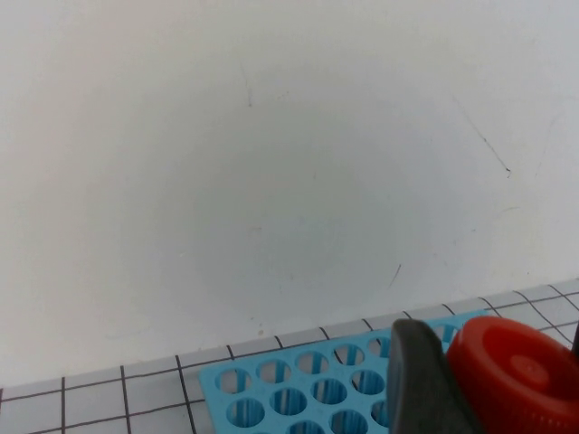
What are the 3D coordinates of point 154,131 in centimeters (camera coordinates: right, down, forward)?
(-10.4, -6.8, 41.8)

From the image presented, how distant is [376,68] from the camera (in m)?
0.449

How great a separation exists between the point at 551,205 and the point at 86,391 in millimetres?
491

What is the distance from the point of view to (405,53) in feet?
1.477

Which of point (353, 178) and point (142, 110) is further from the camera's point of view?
point (353, 178)

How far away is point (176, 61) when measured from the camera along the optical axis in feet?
1.310

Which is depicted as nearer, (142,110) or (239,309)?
(142,110)

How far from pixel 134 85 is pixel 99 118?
1.40 inches

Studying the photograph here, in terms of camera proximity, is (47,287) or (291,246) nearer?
(47,287)

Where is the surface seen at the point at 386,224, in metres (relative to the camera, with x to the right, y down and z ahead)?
(0.091, 0.003, 0.526)

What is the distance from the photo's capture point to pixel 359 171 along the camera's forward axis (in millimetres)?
489

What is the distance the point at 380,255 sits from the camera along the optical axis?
21.28 inches

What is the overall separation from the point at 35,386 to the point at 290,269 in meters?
0.248

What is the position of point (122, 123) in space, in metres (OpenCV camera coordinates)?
(-0.125, -0.073, 0.408)

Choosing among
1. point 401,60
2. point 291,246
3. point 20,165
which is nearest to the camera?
point 20,165

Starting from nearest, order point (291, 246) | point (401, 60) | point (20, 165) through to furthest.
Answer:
point (20, 165) < point (401, 60) < point (291, 246)

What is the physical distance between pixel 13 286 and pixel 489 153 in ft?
1.422

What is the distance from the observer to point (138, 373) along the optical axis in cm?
51.0

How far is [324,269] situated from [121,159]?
21.4 centimetres

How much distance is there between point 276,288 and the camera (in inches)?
20.51

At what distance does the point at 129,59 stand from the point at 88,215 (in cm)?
12.7

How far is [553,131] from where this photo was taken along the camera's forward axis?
0.535 m

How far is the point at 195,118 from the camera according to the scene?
0.423 metres
